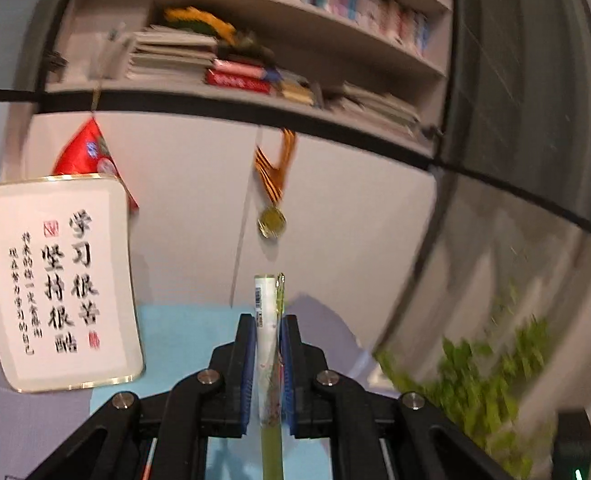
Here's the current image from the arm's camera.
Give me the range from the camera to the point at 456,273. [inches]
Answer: 29.7 inches
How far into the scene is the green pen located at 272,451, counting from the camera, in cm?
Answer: 9.2 centimeters
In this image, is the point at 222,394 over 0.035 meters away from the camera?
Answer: yes
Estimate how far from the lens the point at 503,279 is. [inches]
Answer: 23.1 inches
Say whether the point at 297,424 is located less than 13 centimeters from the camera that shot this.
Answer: yes
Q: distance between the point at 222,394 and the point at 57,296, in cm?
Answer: 27.2 centimeters
